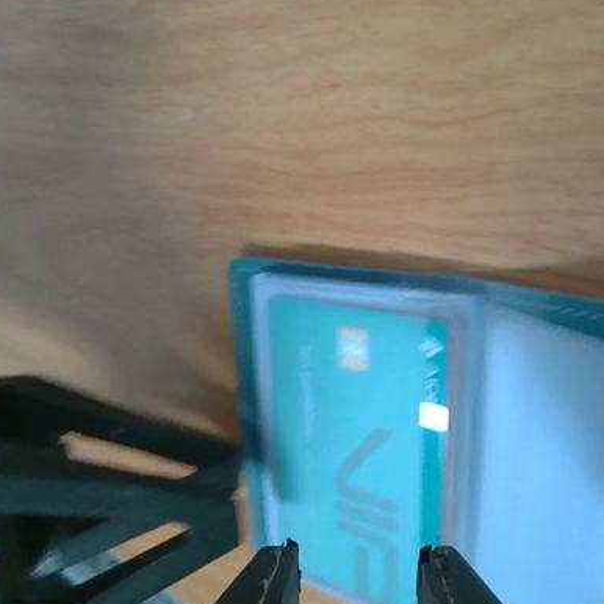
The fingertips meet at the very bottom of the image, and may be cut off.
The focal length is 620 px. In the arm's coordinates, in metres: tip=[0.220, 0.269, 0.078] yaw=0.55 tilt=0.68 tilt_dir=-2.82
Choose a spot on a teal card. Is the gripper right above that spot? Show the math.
Teal card: at (360, 376)
Where the gripper would land: (517, 450)
Offset right in the image ≈ -0.040 m
Offset up in the image ≈ 0.011 m
Image right, in the arm's axes = (cos(yaw), sin(yaw)) = (cos(0.55), sin(0.55)) = (0.853, 0.523)
Image up, in the arm's axes = (-sin(yaw), cos(yaw)) = (-0.523, 0.853)
Move = offset right × image right + offset up × image up = -0.040 × (0.853, 0.523) + 0.011 × (-0.523, 0.853) = (-0.040, -0.012) m
Goal = tip + move = (0.220, 0.269) + (-0.040, -0.012) = (0.180, 0.257) m
Length of the move = √((-0.040)² + (-0.012)²) = 0.042 m
Lined up (within 0.02 m)? 0.042 ≥ 0.02, so no
